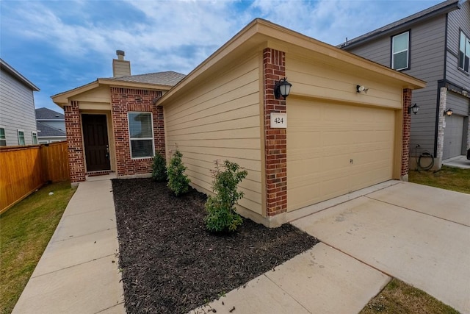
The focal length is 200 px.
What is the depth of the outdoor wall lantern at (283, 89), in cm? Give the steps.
Edge pixels: (284, 77), (284, 98)
Physical span ≈ 33.5 cm
Apparent span = 98 − 77 = 21 px
Depth = focal length × physical span / apparent span = 200 × 33.5 / 21 = 319.0 cm
